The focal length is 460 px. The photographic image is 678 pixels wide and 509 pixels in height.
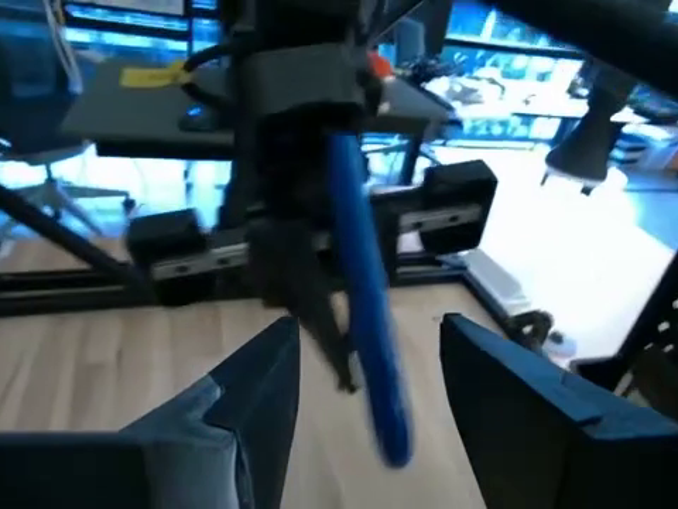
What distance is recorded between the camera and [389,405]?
0.120 metres

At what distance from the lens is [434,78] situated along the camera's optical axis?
2283 mm

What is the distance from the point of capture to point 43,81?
2053 mm

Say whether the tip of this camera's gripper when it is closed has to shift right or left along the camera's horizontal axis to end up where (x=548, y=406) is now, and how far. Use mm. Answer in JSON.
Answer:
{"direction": "right", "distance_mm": 20}

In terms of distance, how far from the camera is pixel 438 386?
1.902ft

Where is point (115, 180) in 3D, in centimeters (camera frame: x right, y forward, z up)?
(-119.6, 240.9, 39.6)

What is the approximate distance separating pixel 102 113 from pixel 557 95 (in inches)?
94.20

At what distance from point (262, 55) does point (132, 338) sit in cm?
48.8

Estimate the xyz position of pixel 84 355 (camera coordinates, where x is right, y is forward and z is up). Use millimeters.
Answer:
(-306, 538, -121)

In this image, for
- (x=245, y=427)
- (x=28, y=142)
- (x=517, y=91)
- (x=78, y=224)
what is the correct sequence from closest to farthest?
(x=245, y=427), (x=28, y=142), (x=78, y=224), (x=517, y=91)

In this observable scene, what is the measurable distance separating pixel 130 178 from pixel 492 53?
9.423 ft

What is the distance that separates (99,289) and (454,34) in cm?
356.6

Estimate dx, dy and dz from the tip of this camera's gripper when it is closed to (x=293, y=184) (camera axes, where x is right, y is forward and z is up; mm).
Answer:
(-31, 110, 52)

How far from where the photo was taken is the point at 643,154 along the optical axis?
426.4cm

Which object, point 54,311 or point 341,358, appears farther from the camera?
point 54,311

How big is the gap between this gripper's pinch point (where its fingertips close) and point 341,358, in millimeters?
75

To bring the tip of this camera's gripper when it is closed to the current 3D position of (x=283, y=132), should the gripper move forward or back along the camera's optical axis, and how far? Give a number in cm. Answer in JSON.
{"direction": "forward", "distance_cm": 8.1}

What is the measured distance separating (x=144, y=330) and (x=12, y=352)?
0.483ft

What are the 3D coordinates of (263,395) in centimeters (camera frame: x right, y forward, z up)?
(-1.2, 7.0, -2.2)

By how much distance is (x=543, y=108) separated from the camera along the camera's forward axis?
7.419ft

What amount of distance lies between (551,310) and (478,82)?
1.723 metres

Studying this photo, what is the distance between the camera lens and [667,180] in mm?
4091

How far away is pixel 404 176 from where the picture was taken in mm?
2710

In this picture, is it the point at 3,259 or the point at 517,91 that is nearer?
the point at 3,259

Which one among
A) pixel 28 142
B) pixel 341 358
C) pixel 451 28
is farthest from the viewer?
pixel 451 28

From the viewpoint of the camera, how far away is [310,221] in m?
0.220

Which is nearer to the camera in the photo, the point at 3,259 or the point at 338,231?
the point at 338,231
